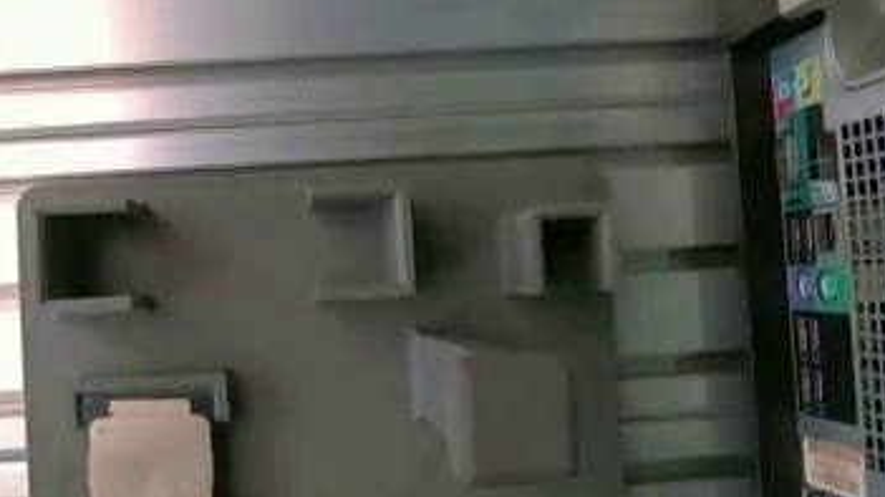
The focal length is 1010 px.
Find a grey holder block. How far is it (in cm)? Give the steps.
Location: (497, 404)
Edges: (492, 346), (492, 485)
Size in the image = 485 − 346 = 139 px
Actual size ≈ 3.2 cm
Distance = focal length × actual size / size in the image = 1010 × 3.2 / 139 = 23.3 cm
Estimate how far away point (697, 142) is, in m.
0.38
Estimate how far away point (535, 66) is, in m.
0.38
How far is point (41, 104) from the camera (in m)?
0.38
